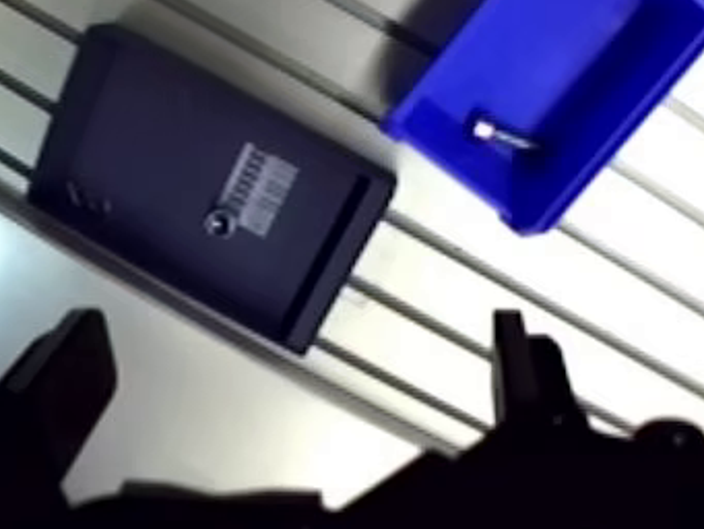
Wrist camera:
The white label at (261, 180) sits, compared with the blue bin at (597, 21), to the left in the photo.
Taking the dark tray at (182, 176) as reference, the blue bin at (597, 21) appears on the right side in the photo.
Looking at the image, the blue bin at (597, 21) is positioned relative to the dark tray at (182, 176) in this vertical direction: up.
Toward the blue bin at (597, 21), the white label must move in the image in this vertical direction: up.
